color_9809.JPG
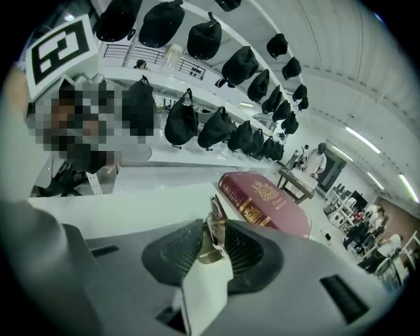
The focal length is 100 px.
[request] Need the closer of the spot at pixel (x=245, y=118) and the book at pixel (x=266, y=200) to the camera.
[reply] the book at pixel (x=266, y=200)
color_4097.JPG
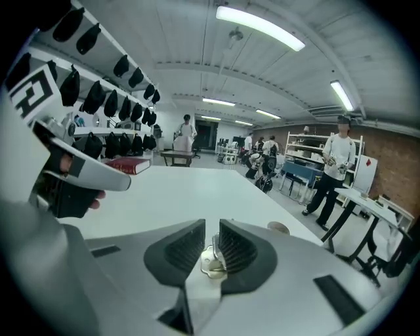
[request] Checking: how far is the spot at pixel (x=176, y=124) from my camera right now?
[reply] roughly 4.555 metres
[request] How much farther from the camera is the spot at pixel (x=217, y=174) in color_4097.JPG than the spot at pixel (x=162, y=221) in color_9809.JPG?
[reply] 0.431 metres
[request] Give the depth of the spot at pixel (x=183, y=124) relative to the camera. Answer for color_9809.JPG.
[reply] roughly 0.417 metres
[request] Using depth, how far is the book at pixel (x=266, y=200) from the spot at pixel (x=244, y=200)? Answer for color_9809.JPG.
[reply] roughly 0.051 metres
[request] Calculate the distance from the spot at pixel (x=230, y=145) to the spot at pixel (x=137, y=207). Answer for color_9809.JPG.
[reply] roughly 0.696 metres
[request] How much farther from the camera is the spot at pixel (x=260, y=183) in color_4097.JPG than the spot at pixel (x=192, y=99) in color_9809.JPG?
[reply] 1.484 metres
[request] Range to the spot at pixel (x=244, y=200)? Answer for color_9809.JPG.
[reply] roughly 0.184 metres
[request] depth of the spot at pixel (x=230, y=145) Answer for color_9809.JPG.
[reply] roughly 0.728 metres
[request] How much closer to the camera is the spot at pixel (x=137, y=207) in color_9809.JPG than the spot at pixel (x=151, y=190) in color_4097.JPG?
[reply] 0.181 metres
